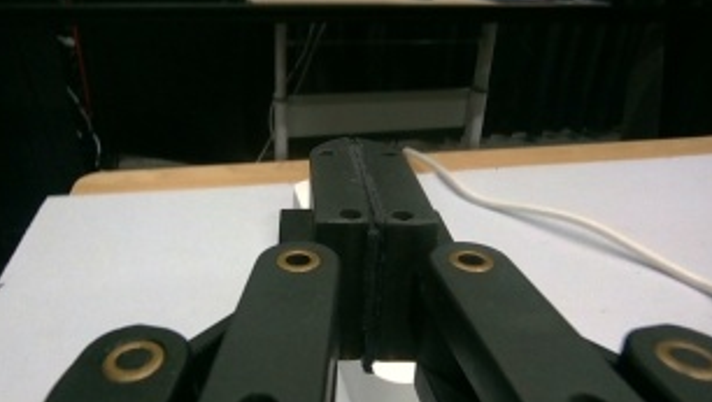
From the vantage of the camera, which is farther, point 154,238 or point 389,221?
point 154,238

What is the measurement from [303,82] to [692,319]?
79.93 inches

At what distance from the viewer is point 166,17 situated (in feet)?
3.22

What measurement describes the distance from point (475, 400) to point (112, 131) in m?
2.17

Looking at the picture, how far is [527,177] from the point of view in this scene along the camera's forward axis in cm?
48.2

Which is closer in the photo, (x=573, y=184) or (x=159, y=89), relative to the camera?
(x=573, y=184)

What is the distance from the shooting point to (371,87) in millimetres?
2278

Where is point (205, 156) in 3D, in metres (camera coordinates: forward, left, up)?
(2.109, 0.643, 0.189)

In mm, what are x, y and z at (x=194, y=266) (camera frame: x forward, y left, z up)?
(315, 104, -42)

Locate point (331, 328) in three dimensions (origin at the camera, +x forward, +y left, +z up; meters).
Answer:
(0.063, 0.003, -0.016)

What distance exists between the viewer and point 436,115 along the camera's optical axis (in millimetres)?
2048

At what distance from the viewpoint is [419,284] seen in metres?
0.08

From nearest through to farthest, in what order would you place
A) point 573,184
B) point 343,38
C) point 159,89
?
point 573,184, point 159,89, point 343,38

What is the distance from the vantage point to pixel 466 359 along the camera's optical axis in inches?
2.60

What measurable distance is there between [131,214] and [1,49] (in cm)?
111.7

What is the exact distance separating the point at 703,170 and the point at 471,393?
559 millimetres

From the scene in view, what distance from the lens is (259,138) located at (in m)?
2.10

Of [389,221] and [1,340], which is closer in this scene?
[389,221]

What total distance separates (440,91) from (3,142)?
4.880 ft

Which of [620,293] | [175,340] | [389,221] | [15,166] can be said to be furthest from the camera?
[15,166]

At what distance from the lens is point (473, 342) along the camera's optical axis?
64 mm

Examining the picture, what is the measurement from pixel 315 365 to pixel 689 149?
2.286 ft

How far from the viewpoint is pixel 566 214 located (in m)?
0.39
